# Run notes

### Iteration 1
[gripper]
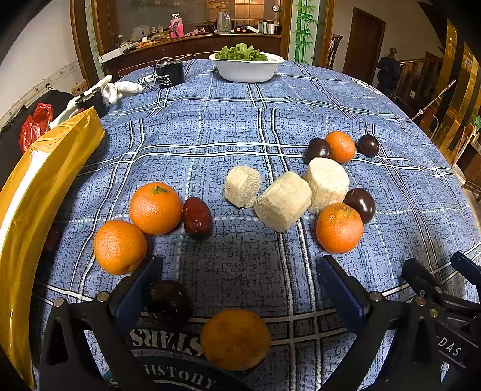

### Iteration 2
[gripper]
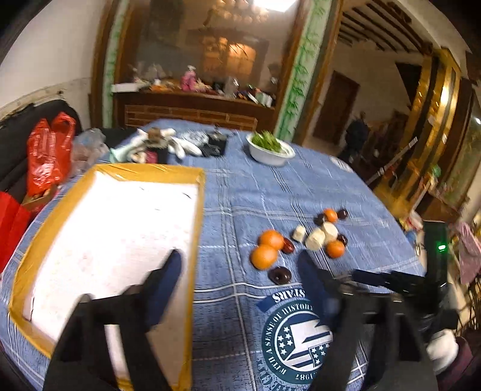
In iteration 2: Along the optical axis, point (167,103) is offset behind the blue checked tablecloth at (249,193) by 650 millimetres.
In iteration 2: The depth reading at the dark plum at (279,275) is 225 millimetres.
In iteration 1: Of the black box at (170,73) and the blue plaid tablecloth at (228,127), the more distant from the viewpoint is the black box.
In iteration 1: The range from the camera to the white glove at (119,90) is 253 millimetres.
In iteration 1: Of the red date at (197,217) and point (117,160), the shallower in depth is the red date at (197,217).
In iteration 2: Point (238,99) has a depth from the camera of 1112 millimetres.
